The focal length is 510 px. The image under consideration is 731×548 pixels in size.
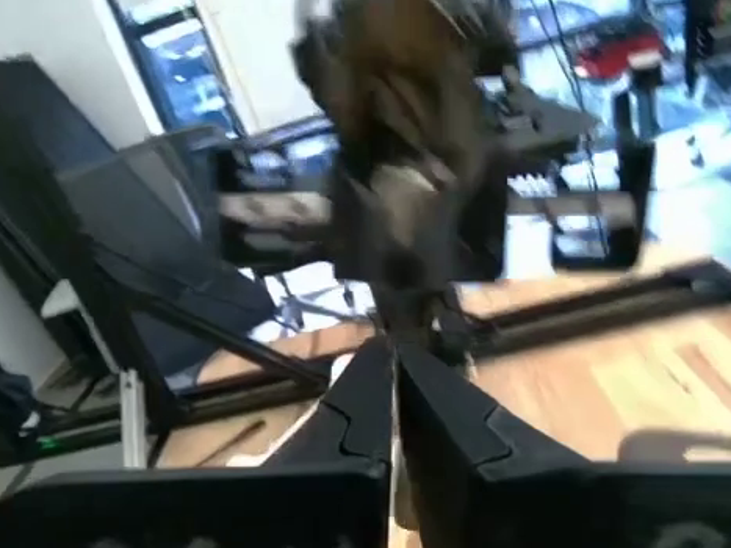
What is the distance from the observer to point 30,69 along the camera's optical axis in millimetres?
2780

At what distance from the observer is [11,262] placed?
255.1 cm

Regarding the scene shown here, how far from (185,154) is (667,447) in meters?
2.02

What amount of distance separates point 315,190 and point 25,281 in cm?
296.8

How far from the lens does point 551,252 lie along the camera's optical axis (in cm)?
22.5

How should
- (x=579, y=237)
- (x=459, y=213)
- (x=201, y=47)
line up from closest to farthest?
1. (x=459, y=213)
2. (x=579, y=237)
3. (x=201, y=47)

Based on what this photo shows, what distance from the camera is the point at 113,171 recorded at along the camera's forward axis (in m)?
1.96

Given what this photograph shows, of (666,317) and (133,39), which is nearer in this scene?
(666,317)

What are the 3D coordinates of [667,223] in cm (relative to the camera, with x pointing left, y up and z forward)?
(-148.2, 25.1, 250.5)

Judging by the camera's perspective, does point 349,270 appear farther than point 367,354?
Yes

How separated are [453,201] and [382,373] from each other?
10.8cm

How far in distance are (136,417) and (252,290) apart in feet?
4.42

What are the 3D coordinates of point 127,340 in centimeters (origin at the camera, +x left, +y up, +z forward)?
(30.0, -8.4, 63.1)

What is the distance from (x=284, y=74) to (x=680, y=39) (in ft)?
6.69

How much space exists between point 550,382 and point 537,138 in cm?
52.7

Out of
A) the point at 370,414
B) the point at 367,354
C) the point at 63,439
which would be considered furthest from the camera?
the point at 63,439

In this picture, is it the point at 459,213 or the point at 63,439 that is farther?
the point at 63,439

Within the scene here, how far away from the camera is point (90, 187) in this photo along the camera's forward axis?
5.965 feet

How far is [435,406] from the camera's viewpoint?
0.244 feet

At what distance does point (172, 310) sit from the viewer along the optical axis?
612 millimetres

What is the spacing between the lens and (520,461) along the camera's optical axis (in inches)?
2.33

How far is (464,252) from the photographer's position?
8.04 inches

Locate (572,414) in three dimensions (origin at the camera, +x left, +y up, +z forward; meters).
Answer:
(-0.210, -0.142, 0.520)
